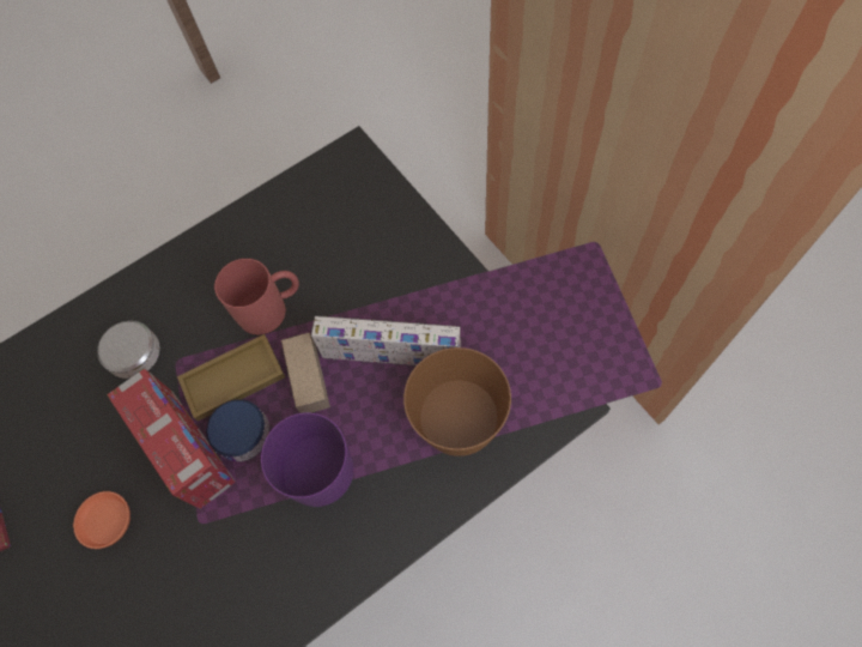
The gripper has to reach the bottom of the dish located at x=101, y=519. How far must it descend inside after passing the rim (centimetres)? 1.4
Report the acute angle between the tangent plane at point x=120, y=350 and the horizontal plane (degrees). 0
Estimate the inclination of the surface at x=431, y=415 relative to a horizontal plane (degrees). 0
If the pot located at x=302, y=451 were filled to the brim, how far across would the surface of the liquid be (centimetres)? 10.9
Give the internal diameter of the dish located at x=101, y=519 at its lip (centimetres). 7.3
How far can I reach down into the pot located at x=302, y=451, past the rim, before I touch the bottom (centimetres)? 9.3
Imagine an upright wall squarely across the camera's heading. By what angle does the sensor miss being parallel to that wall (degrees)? 66
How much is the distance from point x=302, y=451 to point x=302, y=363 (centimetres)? 12.6
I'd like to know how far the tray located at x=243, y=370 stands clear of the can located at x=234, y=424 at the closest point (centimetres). 0.7
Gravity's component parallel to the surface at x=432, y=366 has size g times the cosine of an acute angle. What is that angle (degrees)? 9
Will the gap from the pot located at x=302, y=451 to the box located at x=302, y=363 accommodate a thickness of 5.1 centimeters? no
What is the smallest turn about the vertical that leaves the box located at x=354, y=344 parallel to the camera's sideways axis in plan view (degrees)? 6
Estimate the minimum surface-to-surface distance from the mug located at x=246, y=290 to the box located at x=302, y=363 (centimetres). 4.2
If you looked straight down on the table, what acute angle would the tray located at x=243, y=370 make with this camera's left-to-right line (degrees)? 28
